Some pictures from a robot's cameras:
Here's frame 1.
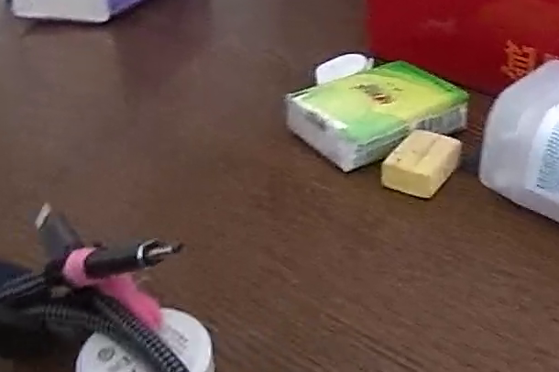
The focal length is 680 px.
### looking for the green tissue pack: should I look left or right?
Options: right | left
right

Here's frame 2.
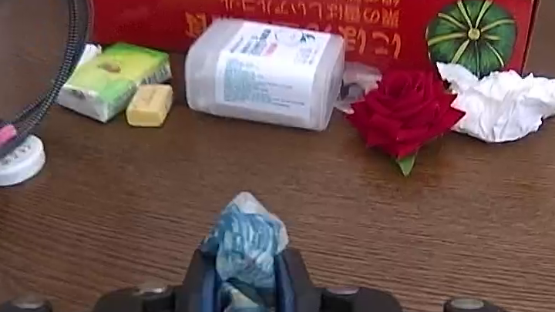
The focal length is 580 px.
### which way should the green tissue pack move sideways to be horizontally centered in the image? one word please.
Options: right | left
right

